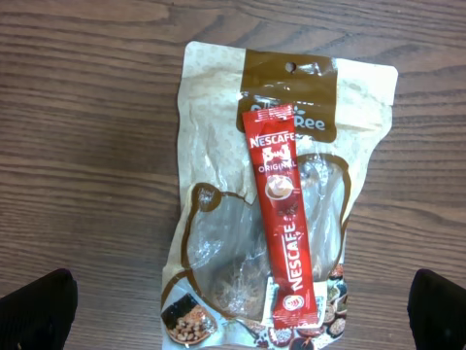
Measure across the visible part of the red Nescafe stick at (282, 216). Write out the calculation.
Actual size ≈ 15.7 cm
Opposite edges: (267, 109), (299, 325)
Size in pixels = √((299 - 267)² + (325 - 109)²) = 218 px
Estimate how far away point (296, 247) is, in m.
0.21
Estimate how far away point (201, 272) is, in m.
0.23
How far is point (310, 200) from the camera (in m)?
0.22
